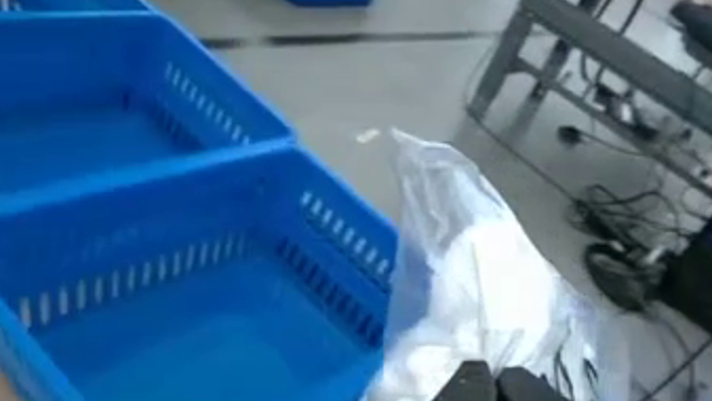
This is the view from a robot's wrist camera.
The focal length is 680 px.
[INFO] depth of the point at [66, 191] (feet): 0.8
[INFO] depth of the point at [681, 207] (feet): 8.3
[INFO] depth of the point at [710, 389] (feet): 6.1
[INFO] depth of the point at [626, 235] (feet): 7.6
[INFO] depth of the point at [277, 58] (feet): 8.2
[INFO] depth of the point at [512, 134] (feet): 9.0
